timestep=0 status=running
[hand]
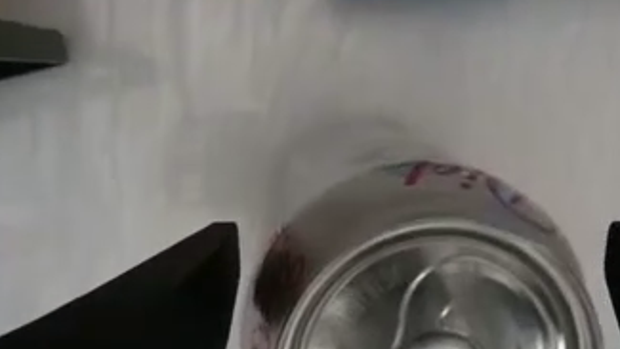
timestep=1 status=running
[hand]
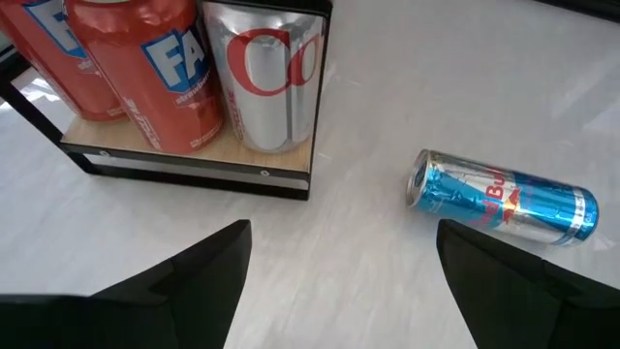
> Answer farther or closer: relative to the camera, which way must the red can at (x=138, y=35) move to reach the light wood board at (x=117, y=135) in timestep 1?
Farther.
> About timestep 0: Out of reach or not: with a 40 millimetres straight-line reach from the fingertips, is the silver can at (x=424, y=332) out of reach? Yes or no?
No.
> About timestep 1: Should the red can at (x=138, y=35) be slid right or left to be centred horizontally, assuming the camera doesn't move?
Right.
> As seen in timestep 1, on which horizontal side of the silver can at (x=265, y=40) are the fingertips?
Right.
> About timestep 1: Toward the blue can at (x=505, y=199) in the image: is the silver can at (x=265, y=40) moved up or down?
Down.
